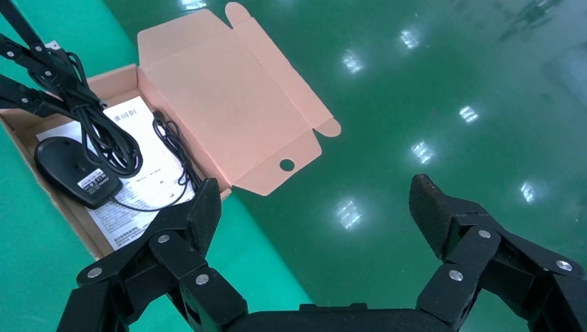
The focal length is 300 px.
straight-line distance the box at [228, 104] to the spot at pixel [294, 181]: 17 cm.
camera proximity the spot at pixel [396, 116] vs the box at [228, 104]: The box at [228, 104].
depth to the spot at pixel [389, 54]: 69 cm.
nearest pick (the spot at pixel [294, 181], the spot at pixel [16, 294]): The spot at pixel [16, 294].
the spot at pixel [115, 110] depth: 47 cm.
